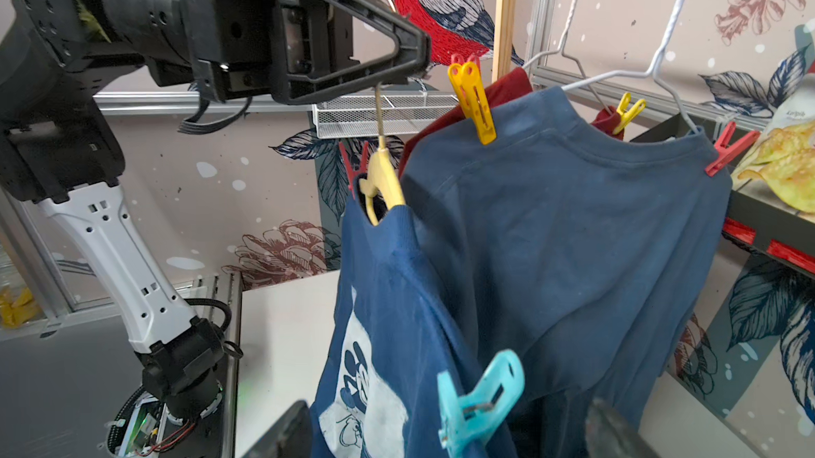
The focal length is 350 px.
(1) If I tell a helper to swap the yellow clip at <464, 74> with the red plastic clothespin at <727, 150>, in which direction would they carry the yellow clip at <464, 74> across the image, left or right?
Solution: right
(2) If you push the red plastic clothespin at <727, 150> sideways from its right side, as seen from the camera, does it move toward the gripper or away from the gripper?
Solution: toward the gripper
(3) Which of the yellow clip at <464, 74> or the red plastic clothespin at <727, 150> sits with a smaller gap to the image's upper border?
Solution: the yellow clip
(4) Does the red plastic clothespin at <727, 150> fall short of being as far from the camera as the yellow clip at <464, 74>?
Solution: no
